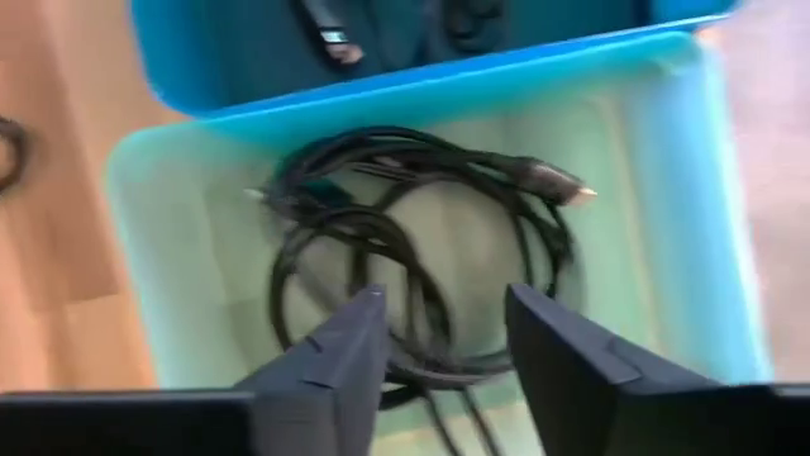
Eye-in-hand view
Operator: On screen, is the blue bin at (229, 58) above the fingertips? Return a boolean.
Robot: True.
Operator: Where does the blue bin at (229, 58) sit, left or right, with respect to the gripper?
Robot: Left for the blue bin at (229, 58).
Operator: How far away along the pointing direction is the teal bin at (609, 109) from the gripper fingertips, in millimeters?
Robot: Around 148 millimeters to go.
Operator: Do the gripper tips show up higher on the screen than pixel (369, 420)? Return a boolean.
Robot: True.
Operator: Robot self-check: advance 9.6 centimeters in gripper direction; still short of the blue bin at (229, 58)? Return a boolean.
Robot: True
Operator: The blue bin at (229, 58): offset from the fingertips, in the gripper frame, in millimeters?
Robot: The hand-frame displacement from the fingertips to the blue bin at (229, 58) is 109 millimeters to the left, 64 millimeters up and 140 millimeters forward.
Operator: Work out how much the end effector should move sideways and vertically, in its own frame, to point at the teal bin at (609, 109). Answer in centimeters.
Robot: It's 10.2 centimeters to the right and 3.7 centimeters up.
